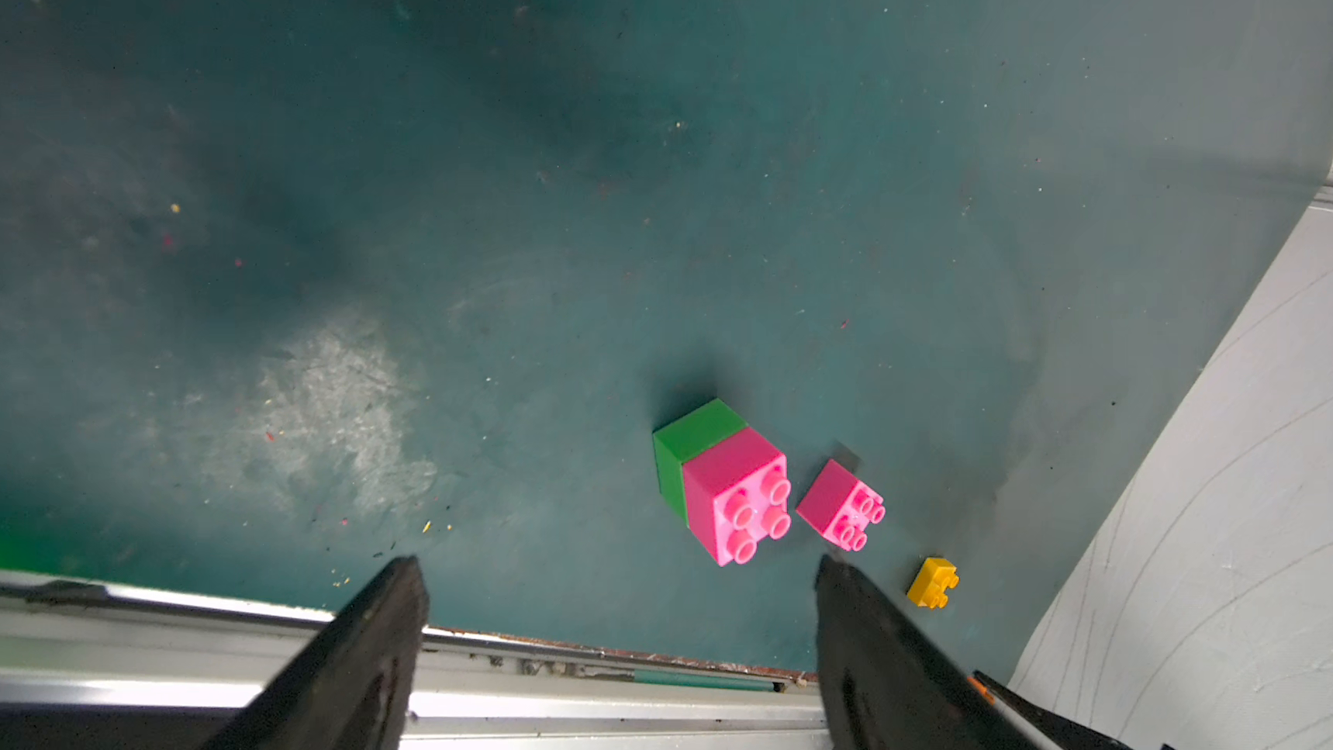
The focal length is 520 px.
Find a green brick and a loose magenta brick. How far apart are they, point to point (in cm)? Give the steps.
Green brick: at (698, 431), depth ≈ 19.7 cm
Loose magenta brick: at (841, 506), depth ≈ 25.6 cm
Difference across the image ≈ 9.3 cm
Depth difference = 25.6 - 19.7 = 5.9 cm
Straight-line distance = √(difference across the image² + depth difference²) = √(9.3² + 5.9²) = 11.0 cm
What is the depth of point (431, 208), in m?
0.137
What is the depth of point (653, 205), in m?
0.169
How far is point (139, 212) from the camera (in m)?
0.109
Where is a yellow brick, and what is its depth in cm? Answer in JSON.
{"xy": [933, 580], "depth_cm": 37.3}
